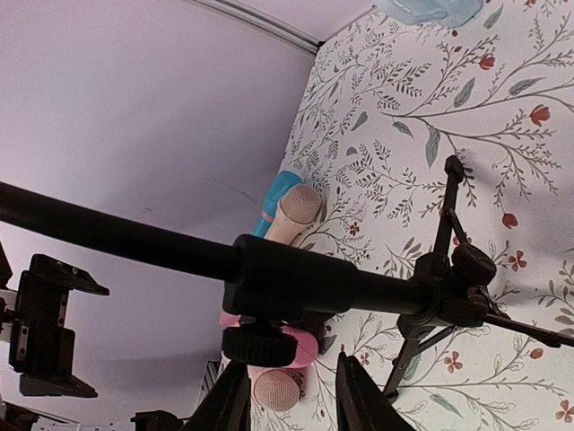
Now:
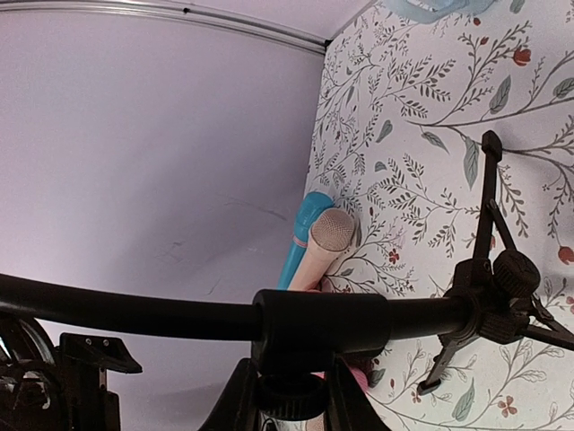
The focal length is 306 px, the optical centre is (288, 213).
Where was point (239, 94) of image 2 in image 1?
[231, 78]
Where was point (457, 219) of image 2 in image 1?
[415, 194]
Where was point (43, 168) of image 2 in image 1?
[32, 116]
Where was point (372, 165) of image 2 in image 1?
[344, 150]
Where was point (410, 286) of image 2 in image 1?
[366, 255]
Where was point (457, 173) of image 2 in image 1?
[419, 155]
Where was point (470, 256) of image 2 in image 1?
[424, 224]
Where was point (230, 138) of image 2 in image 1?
[215, 117]
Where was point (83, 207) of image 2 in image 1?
[64, 160]
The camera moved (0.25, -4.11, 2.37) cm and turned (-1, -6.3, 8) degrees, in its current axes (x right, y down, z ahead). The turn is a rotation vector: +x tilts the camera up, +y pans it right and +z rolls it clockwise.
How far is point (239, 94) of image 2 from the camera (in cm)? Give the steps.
Same point in image 1: (231, 78)
Lens distortion: too large to triangulate
Estimated depth ≈ 54.7 cm
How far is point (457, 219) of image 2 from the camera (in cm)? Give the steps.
Same point in image 1: (415, 194)
Lens distortion: too large to triangulate
Estimated depth ≈ 20.3 cm
